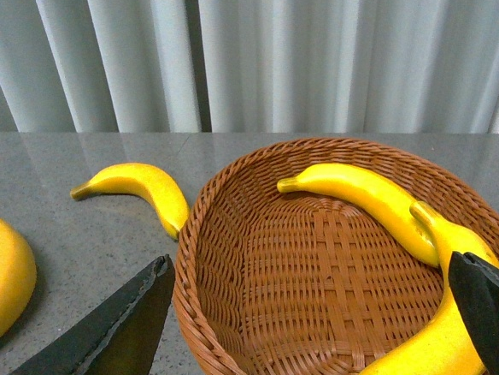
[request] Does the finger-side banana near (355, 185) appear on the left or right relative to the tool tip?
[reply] right
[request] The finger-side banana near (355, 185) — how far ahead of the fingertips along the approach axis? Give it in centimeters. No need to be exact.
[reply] 24
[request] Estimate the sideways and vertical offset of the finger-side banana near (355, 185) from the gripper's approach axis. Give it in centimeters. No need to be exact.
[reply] 8 right and 12 down
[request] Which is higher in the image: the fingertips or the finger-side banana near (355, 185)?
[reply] the finger-side banana near (355, 185)
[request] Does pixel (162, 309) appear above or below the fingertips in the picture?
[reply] below
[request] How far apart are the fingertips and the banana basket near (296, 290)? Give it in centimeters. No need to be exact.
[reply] 20
